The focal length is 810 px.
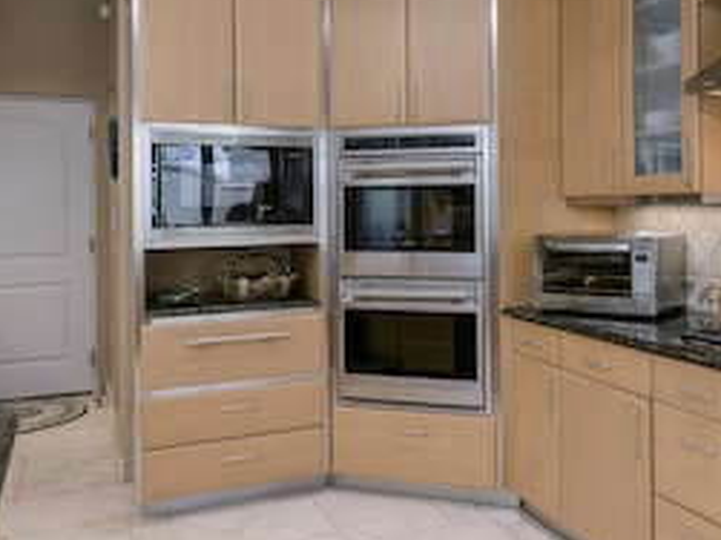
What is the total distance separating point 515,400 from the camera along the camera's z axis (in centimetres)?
338

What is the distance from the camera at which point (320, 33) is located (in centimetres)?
365

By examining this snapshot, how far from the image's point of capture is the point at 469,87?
3.42m

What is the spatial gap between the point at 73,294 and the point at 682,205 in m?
4.42

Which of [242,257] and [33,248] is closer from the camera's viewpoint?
[242,257]

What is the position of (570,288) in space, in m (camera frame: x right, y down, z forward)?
(0.86, 0.07, 3.18)

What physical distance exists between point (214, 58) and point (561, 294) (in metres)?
1.78

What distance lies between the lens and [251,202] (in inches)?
145

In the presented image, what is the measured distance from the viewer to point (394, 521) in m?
3.44

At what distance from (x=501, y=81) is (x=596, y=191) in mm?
624

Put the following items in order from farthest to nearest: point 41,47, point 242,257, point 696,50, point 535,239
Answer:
point 41,47
point 242,257
point 535,239
point 696,50

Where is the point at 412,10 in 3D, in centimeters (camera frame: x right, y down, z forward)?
(24, -116, 351)

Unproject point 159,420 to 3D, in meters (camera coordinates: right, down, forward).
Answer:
(-0.79, 0.60, 3.60)

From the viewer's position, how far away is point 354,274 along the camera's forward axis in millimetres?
3676

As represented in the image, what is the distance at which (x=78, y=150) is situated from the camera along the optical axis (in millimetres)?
6051

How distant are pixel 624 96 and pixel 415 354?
144 centimetres

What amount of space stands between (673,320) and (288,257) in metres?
1.96

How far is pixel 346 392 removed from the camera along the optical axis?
3.76 m

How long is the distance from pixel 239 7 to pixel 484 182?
130 cm

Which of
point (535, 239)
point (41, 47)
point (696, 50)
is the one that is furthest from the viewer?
point (41, 47)

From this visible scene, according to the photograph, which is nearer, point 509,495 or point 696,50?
point 696,50

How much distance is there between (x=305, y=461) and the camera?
3.77m
